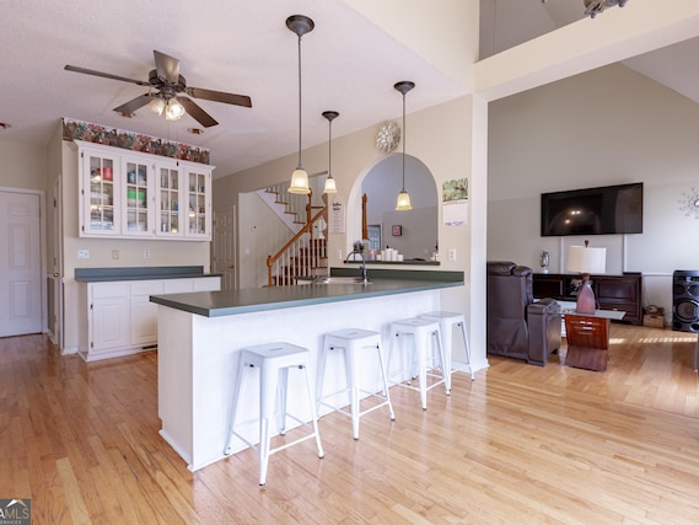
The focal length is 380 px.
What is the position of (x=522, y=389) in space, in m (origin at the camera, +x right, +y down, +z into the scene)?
(1.48, 1.08, 3.27)

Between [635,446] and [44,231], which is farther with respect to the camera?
[44,231]

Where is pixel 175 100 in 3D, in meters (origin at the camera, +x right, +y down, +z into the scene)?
(-1.30, -1.21, 2.82)

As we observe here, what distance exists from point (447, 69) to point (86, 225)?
4.02m

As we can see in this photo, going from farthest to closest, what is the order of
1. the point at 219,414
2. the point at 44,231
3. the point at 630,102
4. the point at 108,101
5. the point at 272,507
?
the point at 630,102 → the point at 44,231 → the point at 108,101 → the point at 219,414 → the point at 272,507

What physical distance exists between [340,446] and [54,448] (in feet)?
5.56

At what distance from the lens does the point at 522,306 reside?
3950 mm

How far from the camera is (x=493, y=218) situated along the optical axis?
25.7ft

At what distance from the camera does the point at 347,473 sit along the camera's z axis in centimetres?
201

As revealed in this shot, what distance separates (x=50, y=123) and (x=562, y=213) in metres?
7.64

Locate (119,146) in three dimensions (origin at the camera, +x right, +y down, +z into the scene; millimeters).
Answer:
(-2754, -1384, 4531)

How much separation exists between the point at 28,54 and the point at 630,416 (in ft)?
16.8

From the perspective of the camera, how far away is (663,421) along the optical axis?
104 inches

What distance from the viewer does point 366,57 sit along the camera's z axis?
9.60 ft

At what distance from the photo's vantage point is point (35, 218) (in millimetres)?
5162

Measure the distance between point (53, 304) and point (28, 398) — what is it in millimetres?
2372

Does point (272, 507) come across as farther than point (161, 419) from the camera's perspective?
No

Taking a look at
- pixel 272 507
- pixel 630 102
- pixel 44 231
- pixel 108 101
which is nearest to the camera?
pixel 272 507

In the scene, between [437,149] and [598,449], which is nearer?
[598,449]

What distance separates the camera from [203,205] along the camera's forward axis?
510 centimetres

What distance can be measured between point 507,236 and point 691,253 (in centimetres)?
273

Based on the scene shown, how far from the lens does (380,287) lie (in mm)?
3019

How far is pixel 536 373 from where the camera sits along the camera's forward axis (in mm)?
3697
